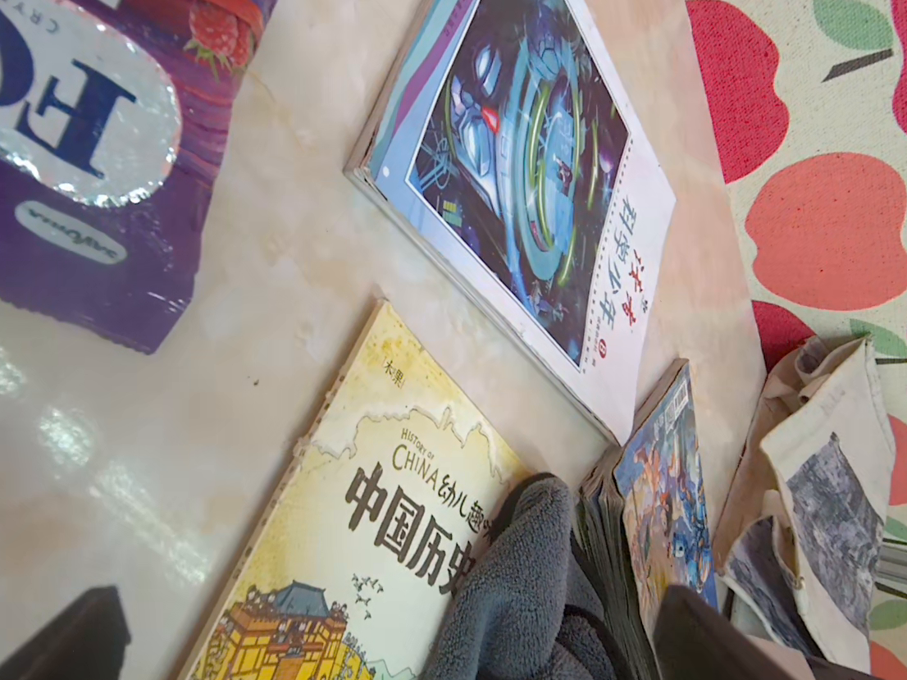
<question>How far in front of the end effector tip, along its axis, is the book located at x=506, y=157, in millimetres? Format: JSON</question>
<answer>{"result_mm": 201}</answer>
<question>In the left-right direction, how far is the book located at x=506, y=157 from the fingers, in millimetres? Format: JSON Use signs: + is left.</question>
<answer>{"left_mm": -56}</answer>
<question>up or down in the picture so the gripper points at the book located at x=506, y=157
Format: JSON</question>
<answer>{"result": "up"}</answer>
